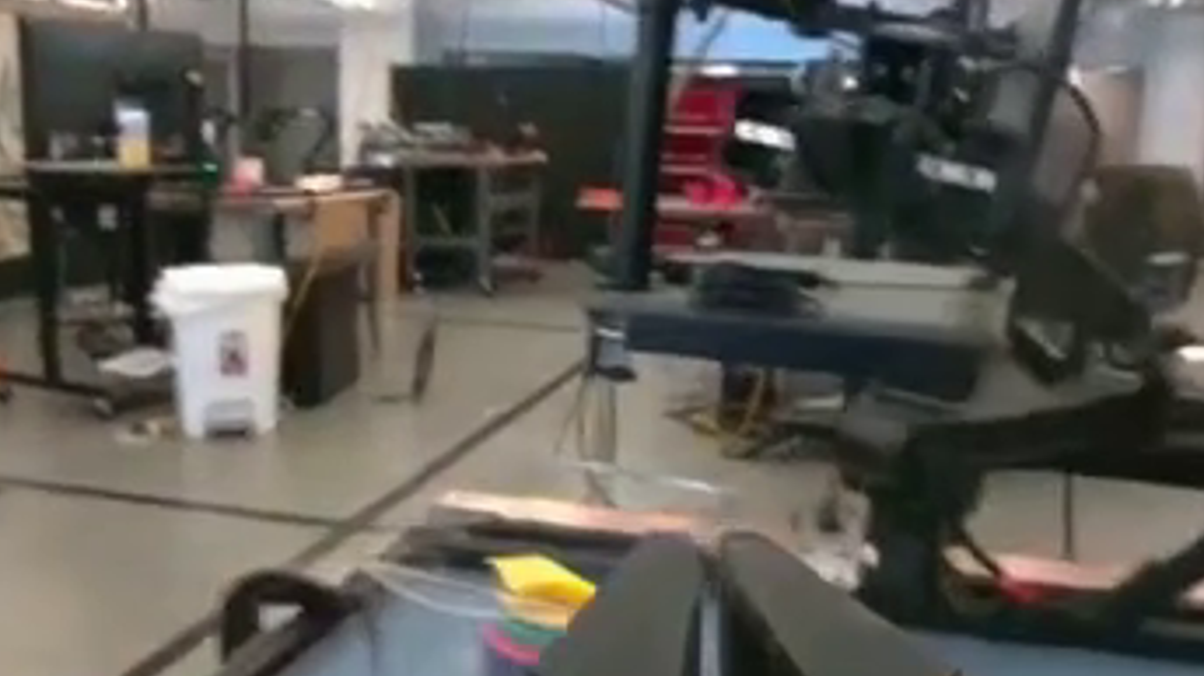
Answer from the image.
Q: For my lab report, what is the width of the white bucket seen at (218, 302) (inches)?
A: It measures about 14.3 in.
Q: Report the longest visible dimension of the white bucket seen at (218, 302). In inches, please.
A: I'd put the white bucket seen at (218, 302) at 23.3 in.
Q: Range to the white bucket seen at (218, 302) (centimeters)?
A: It's about 405.1 cm away.
